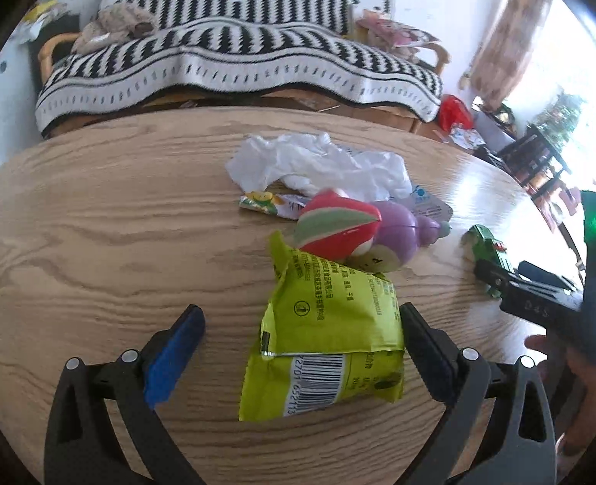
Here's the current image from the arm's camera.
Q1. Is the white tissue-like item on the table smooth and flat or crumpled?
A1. It is crumpled.

Q2. Find the depth of point (252, 327). (Unit: centimetres) No need to be exact.
A2. 12 cm.

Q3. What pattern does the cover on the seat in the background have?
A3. It has black and white bands with zigzag-like and dashed markings.

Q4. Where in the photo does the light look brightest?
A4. It looks brightest toward the upper right, where the background is washed out.

